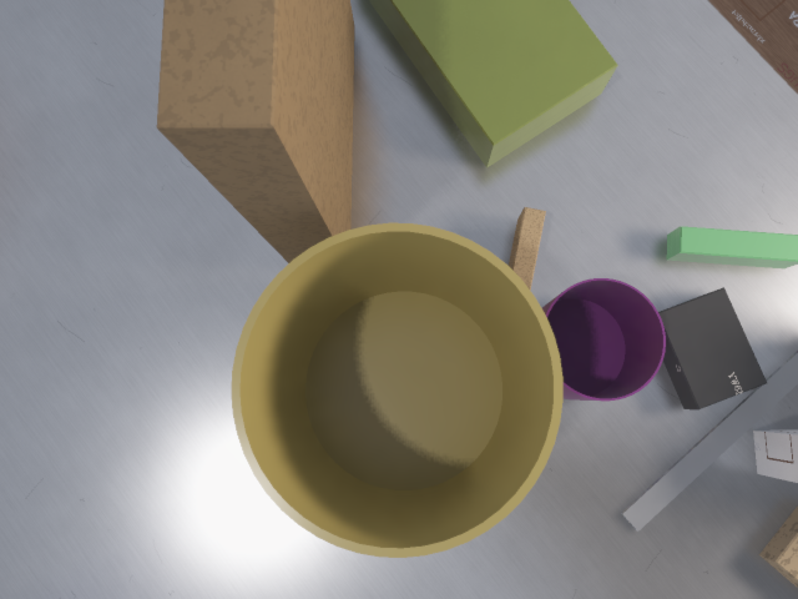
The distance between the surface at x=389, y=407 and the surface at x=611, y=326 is 13.3 cm.
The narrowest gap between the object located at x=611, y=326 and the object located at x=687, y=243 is 4.6 cm.
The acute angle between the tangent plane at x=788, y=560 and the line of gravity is 89 deg.
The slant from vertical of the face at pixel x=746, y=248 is 90 deg.
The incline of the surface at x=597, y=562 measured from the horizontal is 0 deg.
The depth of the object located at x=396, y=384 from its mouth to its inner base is 13.1 cm.
